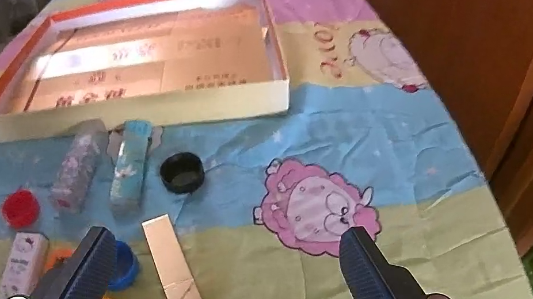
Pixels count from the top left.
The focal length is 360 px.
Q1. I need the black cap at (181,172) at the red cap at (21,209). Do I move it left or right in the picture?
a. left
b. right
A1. a. left

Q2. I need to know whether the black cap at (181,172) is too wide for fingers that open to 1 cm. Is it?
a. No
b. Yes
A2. b. Yes

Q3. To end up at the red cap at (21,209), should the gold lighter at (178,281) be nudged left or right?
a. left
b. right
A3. a. left

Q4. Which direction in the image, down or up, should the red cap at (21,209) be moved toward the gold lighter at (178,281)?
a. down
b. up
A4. a. down

